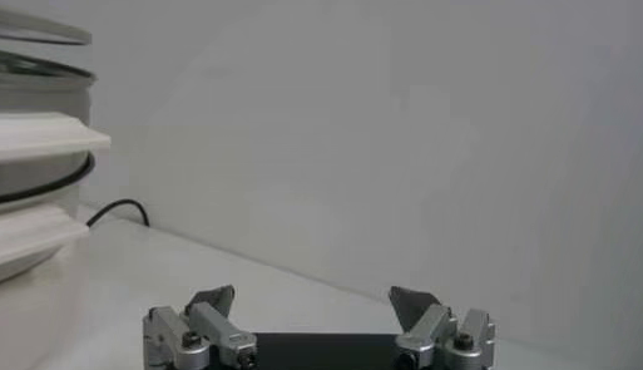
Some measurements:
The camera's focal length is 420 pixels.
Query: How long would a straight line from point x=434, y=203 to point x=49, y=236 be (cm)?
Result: around 39.1 centimeters
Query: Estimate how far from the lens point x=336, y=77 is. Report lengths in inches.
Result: around 19.6 inches
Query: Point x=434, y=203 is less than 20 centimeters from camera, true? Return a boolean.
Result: false
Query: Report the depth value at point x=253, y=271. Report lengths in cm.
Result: around 53.3 centimeters
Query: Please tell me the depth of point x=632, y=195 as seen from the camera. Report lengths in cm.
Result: around 44.3 centimeters
